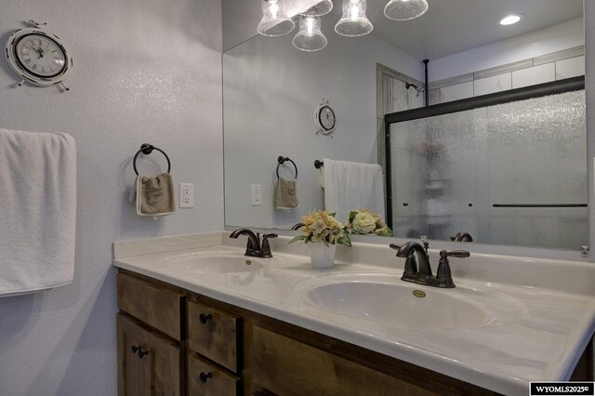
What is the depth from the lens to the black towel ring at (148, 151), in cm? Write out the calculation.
Edges: (132, 161), (170, 161)
True size across the line of sight: about 16.5 cm
Size in pixels = 170 - 132 = 38 px
Focal length: about 350 px
Depth = focal length * true size / size in pixels = 350 * 16.5 / 38 = 152.0 cm
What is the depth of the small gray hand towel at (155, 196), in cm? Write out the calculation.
Edges: (158, 174), (158, 215)
True size across the line of sight: about 17.4 cm
Size in pixels = 215 - 174 = 41 px
Depth = focal length * true size / size in pixels = 350 * 17.4 / 41 = 148.5 cm
